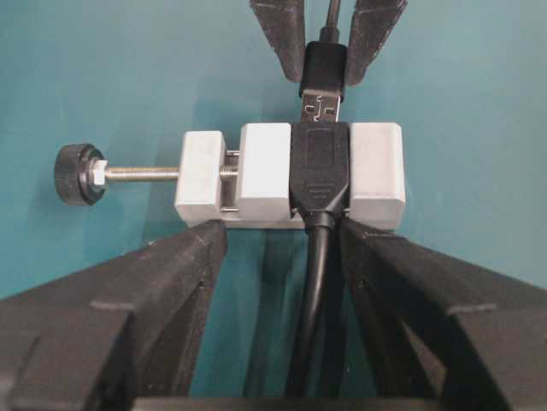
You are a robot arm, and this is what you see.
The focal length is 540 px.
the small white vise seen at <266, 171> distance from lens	13.8 centimetres
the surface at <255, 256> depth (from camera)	15.5 centimetres
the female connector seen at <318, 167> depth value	15.0 centimetres
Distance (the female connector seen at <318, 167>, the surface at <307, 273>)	3.0 centimetres
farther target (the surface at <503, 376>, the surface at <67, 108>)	the surface at <67, 108>
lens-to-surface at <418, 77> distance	17.6 centimetres
